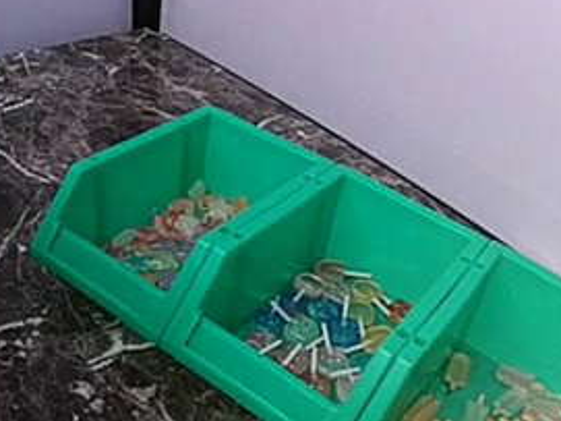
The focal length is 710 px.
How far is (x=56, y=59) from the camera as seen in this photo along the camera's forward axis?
0.791m

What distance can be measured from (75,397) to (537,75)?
0.441 m

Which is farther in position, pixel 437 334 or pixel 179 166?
pixel 179 166

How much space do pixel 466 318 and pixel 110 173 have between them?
0.255 meters

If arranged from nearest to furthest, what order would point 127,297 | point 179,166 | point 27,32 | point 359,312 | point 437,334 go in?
1. point 437,334
2. point 127,297
3. point 359,312
4. point 179,166
5. point 27,32

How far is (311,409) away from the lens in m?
0.363

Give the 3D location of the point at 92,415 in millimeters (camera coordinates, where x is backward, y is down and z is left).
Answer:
(-382, 117, 104)

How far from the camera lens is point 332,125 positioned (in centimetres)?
76.3

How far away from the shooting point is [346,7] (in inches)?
27.63

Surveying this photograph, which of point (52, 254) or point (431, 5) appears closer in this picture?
point (52, 254)

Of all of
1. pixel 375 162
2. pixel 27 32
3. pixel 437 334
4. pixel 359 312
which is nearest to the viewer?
pixel 437 334

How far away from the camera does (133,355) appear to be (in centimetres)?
42.7

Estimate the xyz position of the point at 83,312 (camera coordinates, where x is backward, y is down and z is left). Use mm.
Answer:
(-451, 67, 128)

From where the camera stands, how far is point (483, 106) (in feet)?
2.031

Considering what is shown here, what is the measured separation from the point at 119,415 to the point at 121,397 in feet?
0.048

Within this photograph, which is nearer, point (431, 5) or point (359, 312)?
point (359, 312)

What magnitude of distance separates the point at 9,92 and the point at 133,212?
0.939 feet

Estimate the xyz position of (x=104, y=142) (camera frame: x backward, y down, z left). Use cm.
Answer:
(-63.8, -6.3, 16.1)

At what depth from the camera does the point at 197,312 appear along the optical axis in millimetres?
397

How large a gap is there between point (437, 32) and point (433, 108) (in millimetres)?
72

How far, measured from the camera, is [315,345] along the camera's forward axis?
0.454m

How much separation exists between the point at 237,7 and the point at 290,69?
11.0cm

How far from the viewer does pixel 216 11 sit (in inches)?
33.51
